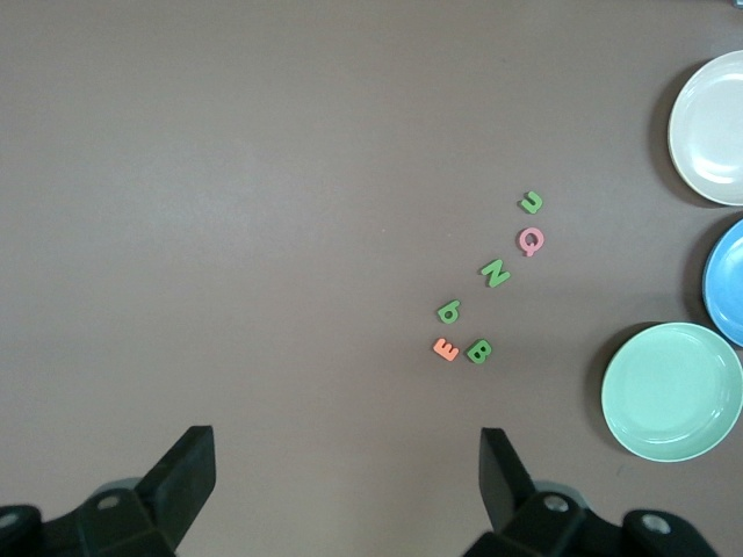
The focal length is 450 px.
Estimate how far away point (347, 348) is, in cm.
63.0
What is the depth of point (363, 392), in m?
0.64
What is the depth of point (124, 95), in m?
0.59
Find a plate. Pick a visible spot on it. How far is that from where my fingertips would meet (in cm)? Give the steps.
Where the fingertips would meet: pixel (346, 453), depth ≈ 16.4 cm
Plate: pixel (671, 391), depth ≈ 63.7 cm
Ahead = object depth - fingertip depth = 63.7 - 16.4 = 47.3 cm
Right of the fingertips ≈ 43.4 cm
Down from the fingertips ≈ 9.3 cm
Straight-line distance = sqrt(ahead^2 + right^2 + down^2) = sqrt(47.3^2 + 43.4^2 + 9.3^2) = 64.9 cm
